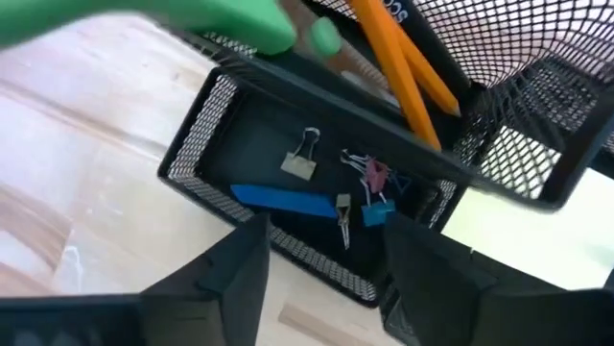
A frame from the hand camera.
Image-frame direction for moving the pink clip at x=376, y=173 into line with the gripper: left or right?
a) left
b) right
a)
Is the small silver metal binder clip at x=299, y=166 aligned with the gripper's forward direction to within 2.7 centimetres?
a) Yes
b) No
a)
